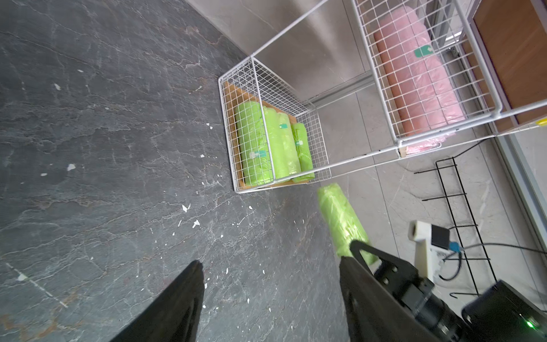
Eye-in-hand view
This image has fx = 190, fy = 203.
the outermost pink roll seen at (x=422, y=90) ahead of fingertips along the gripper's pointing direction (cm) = 14.3
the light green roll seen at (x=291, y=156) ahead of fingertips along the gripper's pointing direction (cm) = 29.8
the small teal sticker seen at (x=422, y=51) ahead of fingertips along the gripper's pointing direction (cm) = 16.7
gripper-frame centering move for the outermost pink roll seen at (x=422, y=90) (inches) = right 6.0, up 2.4
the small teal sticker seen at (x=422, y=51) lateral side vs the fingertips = right
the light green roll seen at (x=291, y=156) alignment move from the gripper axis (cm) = right 3.9, down 7.7
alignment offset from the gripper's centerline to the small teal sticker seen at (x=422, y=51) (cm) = right 15.8, up 9.6
